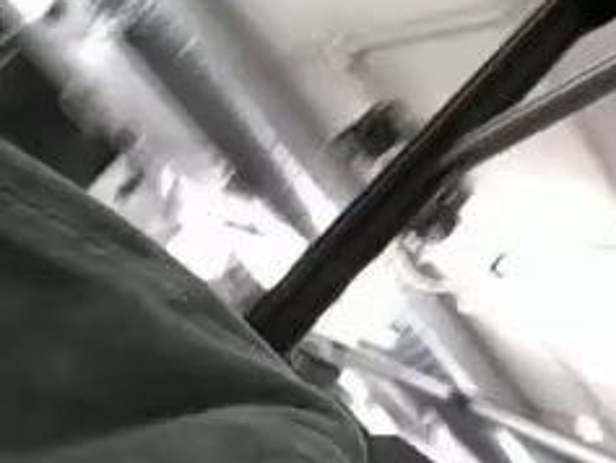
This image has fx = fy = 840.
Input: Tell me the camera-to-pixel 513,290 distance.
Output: 4.42 m.
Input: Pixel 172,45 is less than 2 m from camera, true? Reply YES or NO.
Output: NO.
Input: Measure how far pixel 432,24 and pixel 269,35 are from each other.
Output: 1.14 m.
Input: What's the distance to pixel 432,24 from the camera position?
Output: 3.36 m.
